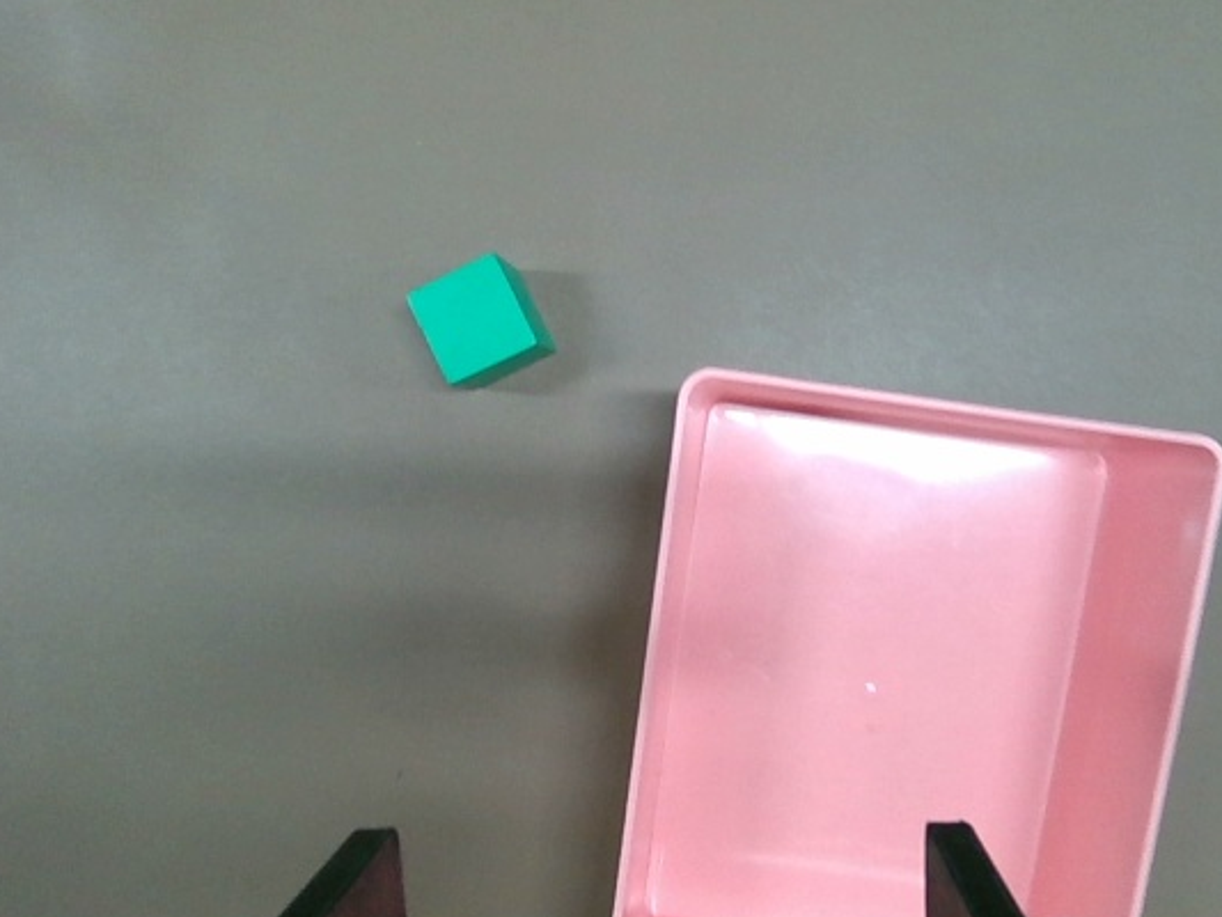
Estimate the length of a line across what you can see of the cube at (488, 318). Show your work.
Physical span ≈ 5.4 cm
Opposite edges: (430, 348), (530, 297)
Apparent span = sqrt((530 - 430)^2 + (348 - 297)^2) = 112 px
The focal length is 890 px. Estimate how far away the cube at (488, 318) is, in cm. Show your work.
Depth = focal length * physical span / apparent span = 890 * 5.4 / 112 = 42.9 cm
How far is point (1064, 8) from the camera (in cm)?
45.6
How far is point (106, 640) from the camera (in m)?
0.496
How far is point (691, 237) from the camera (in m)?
0.469
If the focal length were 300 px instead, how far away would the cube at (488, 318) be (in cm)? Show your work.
Depth = focal length * physical span / apparent span = 300 * 5.4 / 112 = 14.5 cm
